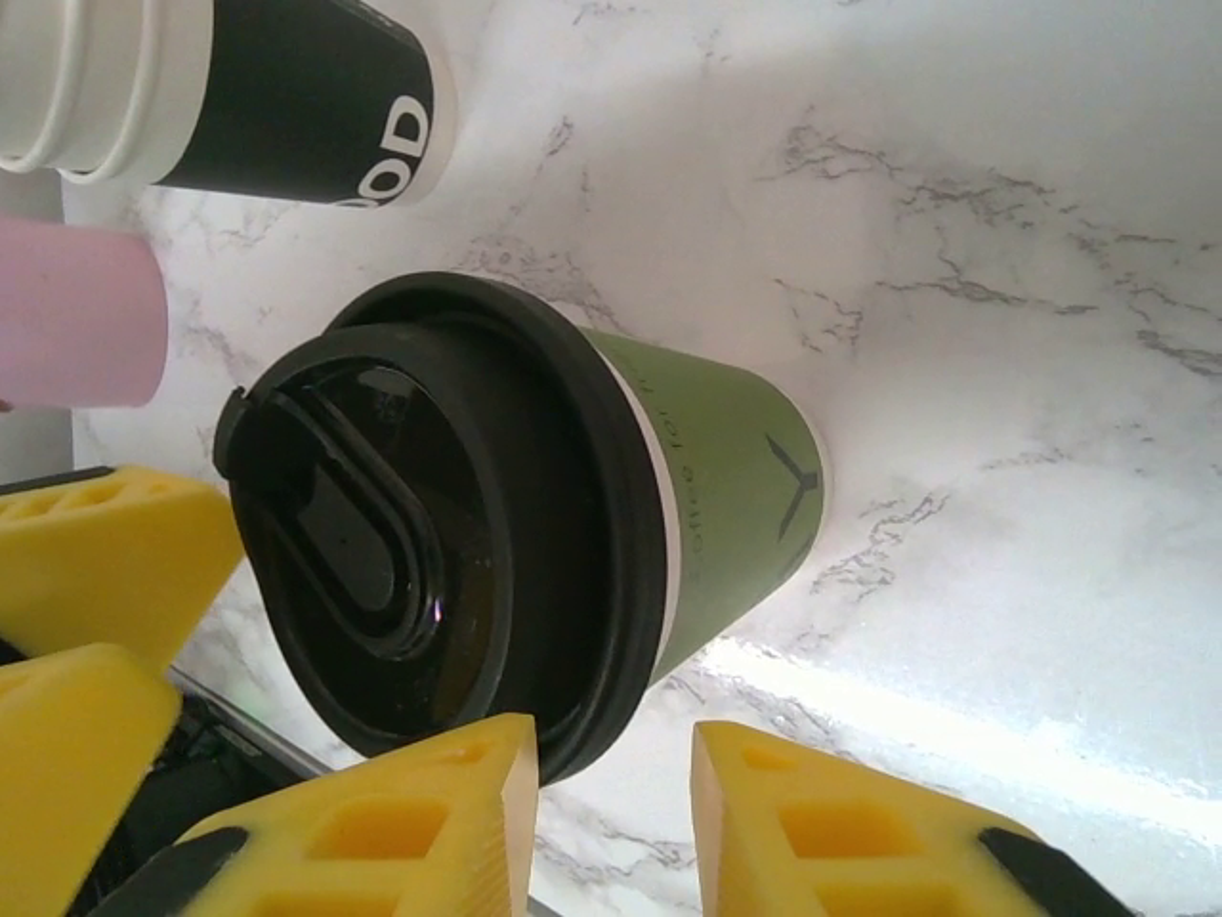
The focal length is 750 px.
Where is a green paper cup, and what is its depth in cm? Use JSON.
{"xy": [503, 507], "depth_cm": 9.7}
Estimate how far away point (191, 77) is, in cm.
19.6
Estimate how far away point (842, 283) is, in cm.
19.3
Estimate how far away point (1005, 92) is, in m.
0.167
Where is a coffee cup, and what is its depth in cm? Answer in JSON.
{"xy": [298, 100], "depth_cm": 22.3}
